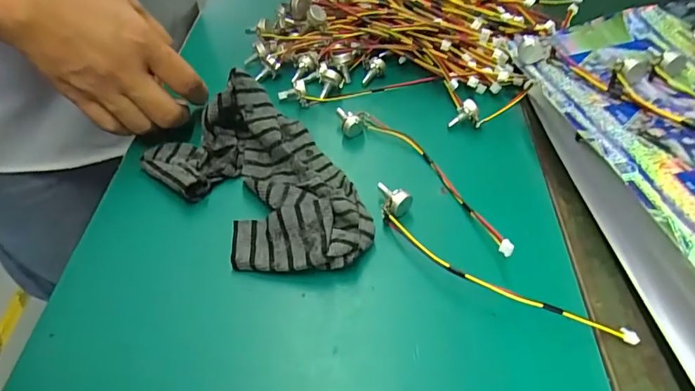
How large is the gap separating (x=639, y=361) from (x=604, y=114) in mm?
139

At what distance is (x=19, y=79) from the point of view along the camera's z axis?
1.241 feet

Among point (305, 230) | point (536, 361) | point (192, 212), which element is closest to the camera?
point (536, 361)

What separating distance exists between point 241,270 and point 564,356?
0.585 feet

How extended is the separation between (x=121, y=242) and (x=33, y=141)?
191mm

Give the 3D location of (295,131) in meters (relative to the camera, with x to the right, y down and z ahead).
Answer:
(-0.038, -0.047, 0.337)

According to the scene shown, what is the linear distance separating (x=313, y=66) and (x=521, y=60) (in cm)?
16.3

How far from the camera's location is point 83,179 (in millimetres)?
493

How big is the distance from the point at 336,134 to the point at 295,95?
4.8 cm

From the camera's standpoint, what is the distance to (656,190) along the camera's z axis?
0.739 feet

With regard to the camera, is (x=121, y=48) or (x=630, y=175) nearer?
(x=630, y=175)

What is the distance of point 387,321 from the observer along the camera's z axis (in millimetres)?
248

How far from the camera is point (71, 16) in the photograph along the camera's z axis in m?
0.277

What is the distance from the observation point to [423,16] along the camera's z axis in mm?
378

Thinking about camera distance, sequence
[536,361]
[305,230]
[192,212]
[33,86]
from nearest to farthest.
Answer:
1. [536,361]
2. [305,230]
3. [192,212]
4. [33,86]

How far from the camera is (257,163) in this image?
0.321 meters

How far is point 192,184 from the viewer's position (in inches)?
11.65

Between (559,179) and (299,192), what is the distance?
0.570ft

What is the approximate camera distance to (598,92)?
29.4 centimetres

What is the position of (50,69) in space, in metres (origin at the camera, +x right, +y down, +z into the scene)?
(-0.190, -0.080, 0.293)

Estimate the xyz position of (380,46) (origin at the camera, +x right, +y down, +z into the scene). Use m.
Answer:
(0.028, -0.126, 0.386)

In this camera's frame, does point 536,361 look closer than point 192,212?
Yes
